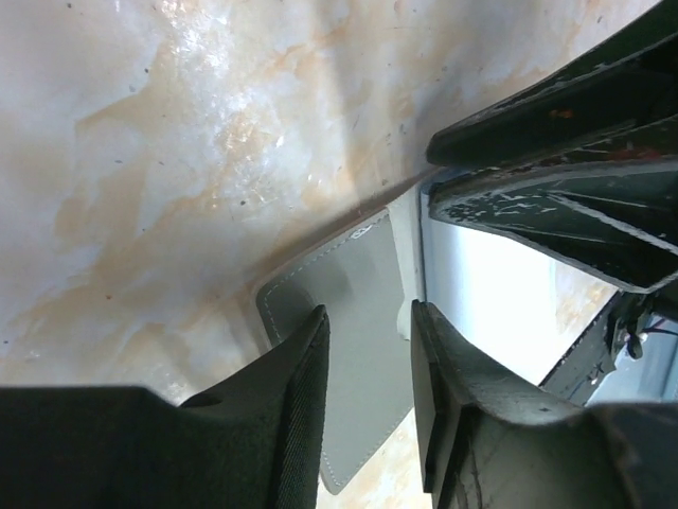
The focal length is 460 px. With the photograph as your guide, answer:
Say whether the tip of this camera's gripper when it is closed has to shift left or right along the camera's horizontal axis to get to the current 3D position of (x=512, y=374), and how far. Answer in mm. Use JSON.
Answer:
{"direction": "right", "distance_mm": 24}

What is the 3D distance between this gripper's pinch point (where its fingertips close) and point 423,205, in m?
0.056

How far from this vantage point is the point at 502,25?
176 mm

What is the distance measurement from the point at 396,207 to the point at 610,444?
0.466 feet

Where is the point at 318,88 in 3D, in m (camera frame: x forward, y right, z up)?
(0.134, -0.006, 0.048)

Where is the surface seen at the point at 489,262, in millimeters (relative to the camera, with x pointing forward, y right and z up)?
(233, 79, -4)

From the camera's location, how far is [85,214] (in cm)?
10.8

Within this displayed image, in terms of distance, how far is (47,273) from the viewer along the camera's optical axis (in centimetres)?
10.8

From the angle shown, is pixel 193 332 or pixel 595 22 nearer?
pixel 193 332

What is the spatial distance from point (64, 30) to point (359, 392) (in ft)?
0.515

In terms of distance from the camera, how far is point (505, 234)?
151 millimetres

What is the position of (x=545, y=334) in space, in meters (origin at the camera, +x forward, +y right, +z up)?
(0.324, 0.152, -0.059)

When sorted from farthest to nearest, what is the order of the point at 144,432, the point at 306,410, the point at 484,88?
the point at 484,88 > the point at 306,410 > the point at 144,432

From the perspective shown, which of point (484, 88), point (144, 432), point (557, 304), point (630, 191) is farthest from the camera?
point (557, 304)

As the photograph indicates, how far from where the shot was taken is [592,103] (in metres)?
0.135

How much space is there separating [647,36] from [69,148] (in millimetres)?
150

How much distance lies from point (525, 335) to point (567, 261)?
0.165 metres

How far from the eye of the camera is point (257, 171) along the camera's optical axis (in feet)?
0.433

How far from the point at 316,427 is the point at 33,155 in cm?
8.6

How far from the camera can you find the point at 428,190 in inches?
7.09

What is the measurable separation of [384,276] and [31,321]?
0.115m

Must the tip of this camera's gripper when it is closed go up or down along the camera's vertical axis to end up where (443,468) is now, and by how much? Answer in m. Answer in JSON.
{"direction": "down", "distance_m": 0.026}

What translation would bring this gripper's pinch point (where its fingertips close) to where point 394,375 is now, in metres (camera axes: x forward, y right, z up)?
(0.060, 0.013, -0.036)

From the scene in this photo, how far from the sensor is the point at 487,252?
229 mm

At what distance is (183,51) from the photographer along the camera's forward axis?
0.109 metres

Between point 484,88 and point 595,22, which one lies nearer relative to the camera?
point 484,88
